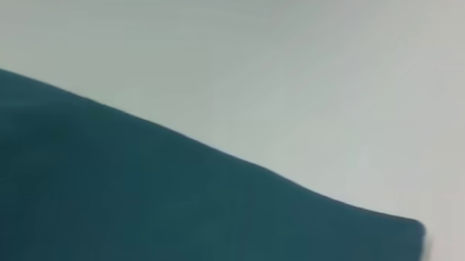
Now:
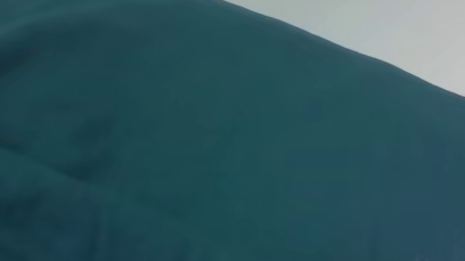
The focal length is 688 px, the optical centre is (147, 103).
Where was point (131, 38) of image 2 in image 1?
[8, 147]
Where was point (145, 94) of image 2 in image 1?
[18, 208]
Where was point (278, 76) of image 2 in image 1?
[159, 186]
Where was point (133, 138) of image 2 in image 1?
[1, 259]
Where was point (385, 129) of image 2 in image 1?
[265, 240]
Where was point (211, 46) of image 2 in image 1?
[92, 154]
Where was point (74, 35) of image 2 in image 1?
out of view
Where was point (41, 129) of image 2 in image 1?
out of view
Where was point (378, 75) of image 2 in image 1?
[259, 183]
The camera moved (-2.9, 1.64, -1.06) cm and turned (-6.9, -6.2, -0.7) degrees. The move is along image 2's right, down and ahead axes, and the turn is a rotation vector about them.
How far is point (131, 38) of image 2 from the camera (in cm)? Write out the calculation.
Same point in image 1: (8, 147)
Lens distortion: small
Corrected for the turn = (8, 147) rotated by (6.9, 6.2, 0.7) degrees = (84, 63)
Parallax in x = 84 − 131 = -47 px
Pixels from centre = 84 − 147 = -63 px
Depth = (focal length × move right − pixels from centre × move ahead) / parallax = (688 × (-2.9) − (-63) × (-1.06)) / (-47) = (-1995.2 − 66.78) / (-47) = -2061.98 / (-47) = 43.9 cm
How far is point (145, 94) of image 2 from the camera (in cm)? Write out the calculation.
Same point in image 1: (18, 208)
Lens distortion: small
Corrected for the turn = (18, 208) rotated by (6.9, 6.2, 0.7) degrees = (94, 122)
Parallax in x = 94 − 145 = -51 px
Pixels from centre = 94 − 147 = -53 px
Depth = (focal length × move right − pixels from centre × move ahead) / parallax = (688 × (-2.9) − (-53) × (-1.06)) / (-51) = (-1995.2 − 56.18) / (-51) = -2051.38 / (-51) = 40.2 cm
